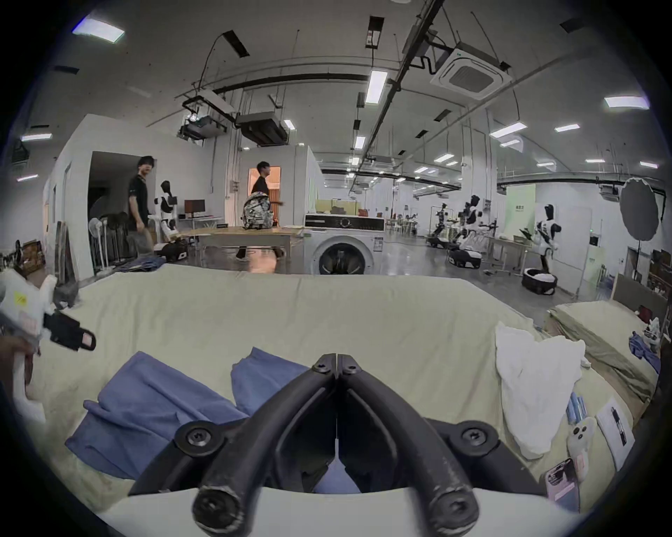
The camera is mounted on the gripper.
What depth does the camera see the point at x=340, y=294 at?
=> ~2.3 ft
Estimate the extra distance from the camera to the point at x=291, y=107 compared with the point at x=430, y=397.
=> ~18.3 ft
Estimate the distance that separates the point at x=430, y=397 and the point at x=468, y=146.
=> ~24.7 ft
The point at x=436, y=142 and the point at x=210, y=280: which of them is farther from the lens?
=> the point at x=436, y=142
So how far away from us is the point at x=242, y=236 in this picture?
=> ~4.1 ft
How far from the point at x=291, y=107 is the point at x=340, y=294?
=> ~27.2 ft
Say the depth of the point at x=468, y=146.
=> ~15.8 ft
